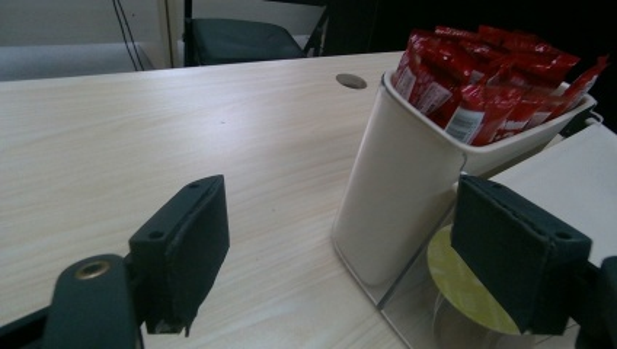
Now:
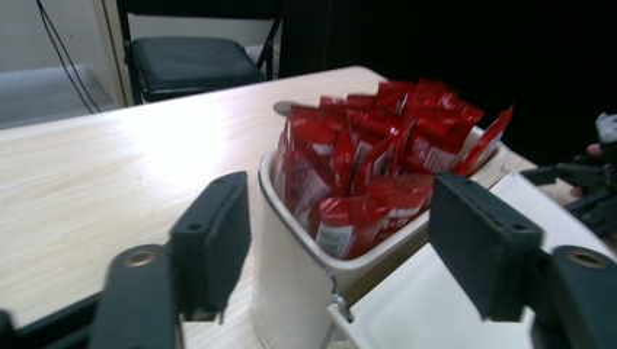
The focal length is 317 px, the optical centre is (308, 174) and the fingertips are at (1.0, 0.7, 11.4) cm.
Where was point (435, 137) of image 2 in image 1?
[534, 74]
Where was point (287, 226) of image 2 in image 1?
[415, 117]
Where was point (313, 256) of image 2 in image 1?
[444, 139]
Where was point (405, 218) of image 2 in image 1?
[511, 132]
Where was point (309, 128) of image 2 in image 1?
[433, 45]
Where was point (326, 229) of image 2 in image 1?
[462, 112]
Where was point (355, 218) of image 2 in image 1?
[488, 105]
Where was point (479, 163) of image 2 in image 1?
[569, 107]
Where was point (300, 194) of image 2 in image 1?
[418, 103]
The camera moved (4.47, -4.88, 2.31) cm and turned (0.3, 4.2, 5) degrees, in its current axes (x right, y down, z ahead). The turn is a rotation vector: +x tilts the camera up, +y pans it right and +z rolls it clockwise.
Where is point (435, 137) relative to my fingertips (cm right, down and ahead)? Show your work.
Same point in image 1: (534, 74)
Lens distortion: small
With the camera's turn undone = (534, 74) rotated by (-0.3, -4.2, -5) degrees = (491, 63)
Parallax in y = 63 - 137 = -74 px
Pixels from centre = 63 - 174 = -111 px
Depth = (focal length · move down - pixels from centre · move ahead) / parallax = (317 · (-4.88) - (-111) · 2.31) / (-74) = (-1546.96 - (-256.41)) / (-74) = -1290.55 / (-74) = 17.4 cm
Right of the camera = (x - centre x) · depth / focal length = (435 - 308) · 17.4 / 317 = 7.0 cm
Down from the camera = (y - centre y) · depth / focal length = (137 - 174) · 17.4 / 317 = -2.0 cm
From the fingertips = (right, down, depth) - fingertips = (7.0, -2.0, 17.4) - (1.0, 0.7, 11.4) = (6.0, -2.7, 6.0) cm
Between the fingers? no
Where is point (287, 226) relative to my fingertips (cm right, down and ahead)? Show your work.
Same point in image 1: (415, 117)
Lens distortion: small
With the camera's turn undone = (415, 117) rotated by (-0.3, -4.2, -5) degrees = (385, 112)
Parallax in y = 112 - 226 = -114 px
Pixels from centre = 112 - 174 = -62 px
Depth = (focal length · move down - pixels from centre · move ahead) / parallax = (317 · (-4.88) - (-62) · 2.31) / (-114) = (-1546.96 - (-143.22)) / (-114) = -1403.74 / (-114) = 12.3 cm
Right of the camera = (x - centre x) · depth / focal length = (287 - 308) · 12.3 / 317 = -0.8 cm
Down from the camera = (y - centre y) · depth / focal length = (226 - 174) · 12.3 / 317 = 2.0 cm
From the fingertips = (right, down, depth) - fingertips = (-0.8, 2.0, 12.3) - (1.0, 0.7, 11.4) = (-1.8, 1.3, 0.9) cm
Between the fingers? maybe
